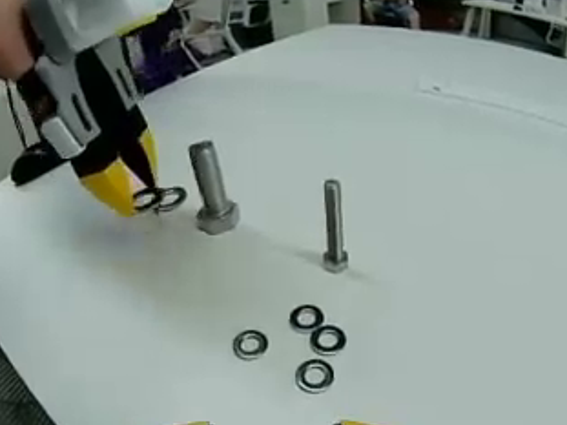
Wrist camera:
Is distance camera to pixel (445,285) smaller than 9.9 centimeters?
Answer: no
Compared with the threaded stud at (212,186), is pixel (542,345) farther from the camera?
Answer: no
Quick one: pixel (531,283) or pixel (350,154), which is farther out from the camera?
Answer: Pixel (350,154) is farther.
From the camera's point of view, is the table at (525,243) more than 50 centimeters away?
Answer: no
